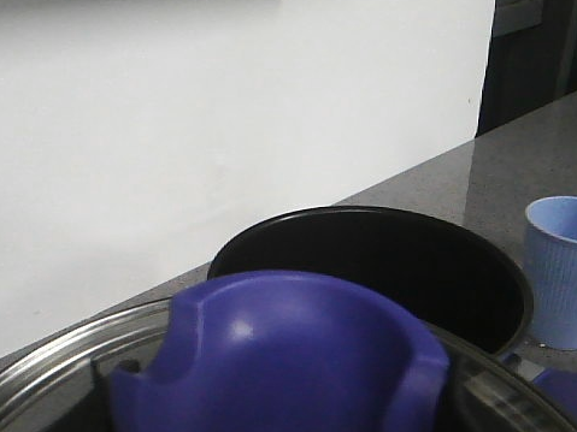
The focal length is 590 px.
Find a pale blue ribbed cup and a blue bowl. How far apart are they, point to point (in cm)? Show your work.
Pale blue ribbed cup: pixel (573, 267), depth: about 42.8 cm
Blue bowl: pixel (278, 414), depth: about 10.5 cm
Difference across the image: about 20.9 cm
Depth difference = 42.8 - 10.5 = 32.3 cm
Total distance = sqrt(difference across the image^2 + depth difference^2) = sqrt(20.9^2 + 32.3^2) = 38.5 cm
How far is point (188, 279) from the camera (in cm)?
57.1
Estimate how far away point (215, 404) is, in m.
0.10
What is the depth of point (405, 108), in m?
0.72
